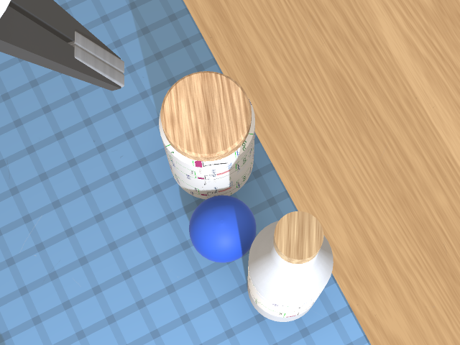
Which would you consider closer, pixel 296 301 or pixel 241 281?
pixel 296 301

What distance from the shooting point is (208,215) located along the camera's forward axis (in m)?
0.724

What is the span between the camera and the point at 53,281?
766 millimetres

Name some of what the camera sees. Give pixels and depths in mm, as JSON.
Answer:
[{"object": "ball", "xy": [222, 228], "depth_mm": 719}]

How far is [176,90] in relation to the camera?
2.198 ft

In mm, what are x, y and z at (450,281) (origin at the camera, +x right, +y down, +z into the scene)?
(407, 201, 1641)

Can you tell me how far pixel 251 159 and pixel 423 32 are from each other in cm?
112.9

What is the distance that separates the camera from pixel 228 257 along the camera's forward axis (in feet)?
2.398

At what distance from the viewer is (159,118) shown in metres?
0.685

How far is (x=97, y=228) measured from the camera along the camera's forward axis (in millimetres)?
778

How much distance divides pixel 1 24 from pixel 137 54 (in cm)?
42.4

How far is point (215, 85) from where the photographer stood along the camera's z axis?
671 millimetres

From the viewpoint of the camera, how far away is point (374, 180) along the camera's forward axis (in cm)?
169.2

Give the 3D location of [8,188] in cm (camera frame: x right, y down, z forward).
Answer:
(-19.7, 1.4, 78.8)

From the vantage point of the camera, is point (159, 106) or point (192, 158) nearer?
point (192, 158)

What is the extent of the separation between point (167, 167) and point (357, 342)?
0.736ft

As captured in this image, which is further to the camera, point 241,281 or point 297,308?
point 241,281

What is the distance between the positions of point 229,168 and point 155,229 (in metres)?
0.119
